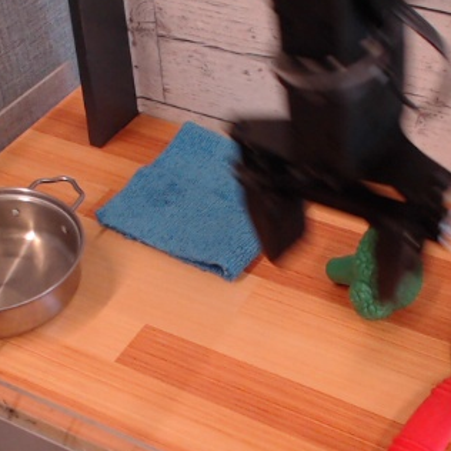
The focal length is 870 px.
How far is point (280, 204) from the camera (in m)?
0.382
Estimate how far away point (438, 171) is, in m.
0.332
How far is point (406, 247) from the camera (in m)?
0.340
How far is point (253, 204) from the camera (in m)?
0.376
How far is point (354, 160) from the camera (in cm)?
33.1
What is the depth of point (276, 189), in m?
0.374
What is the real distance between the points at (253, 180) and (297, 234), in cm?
4.8
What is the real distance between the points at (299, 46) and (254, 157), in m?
0.072
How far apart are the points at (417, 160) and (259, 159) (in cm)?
6.9
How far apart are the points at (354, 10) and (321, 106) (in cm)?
3.9
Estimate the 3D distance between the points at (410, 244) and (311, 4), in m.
0.099
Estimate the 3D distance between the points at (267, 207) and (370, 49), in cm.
8.8
